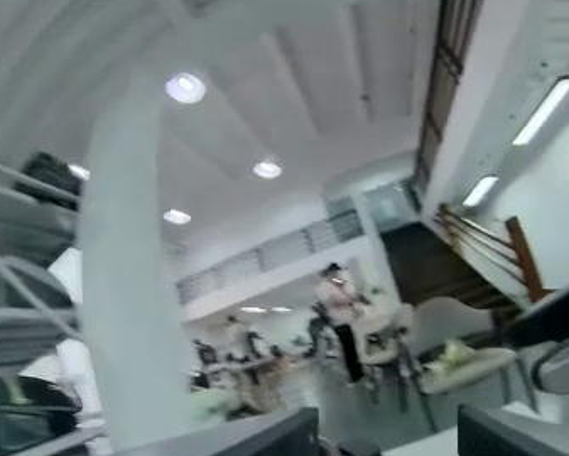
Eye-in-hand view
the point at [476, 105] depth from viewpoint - 6.7ft
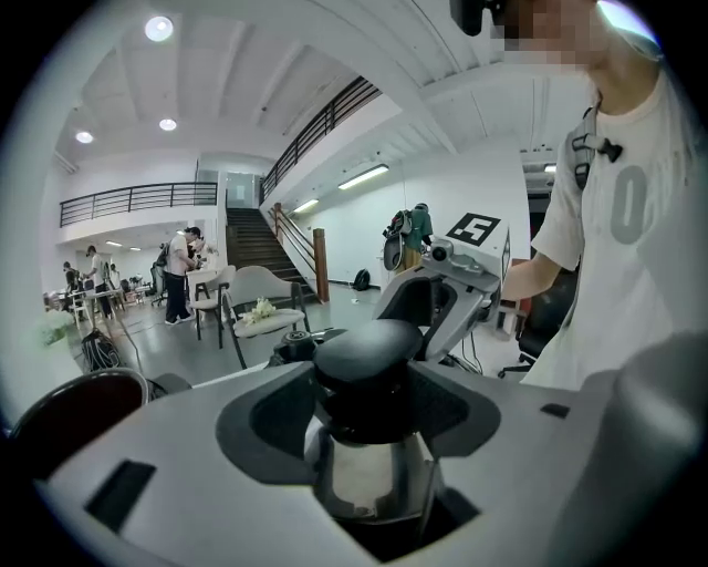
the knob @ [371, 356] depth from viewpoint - 0.3ft
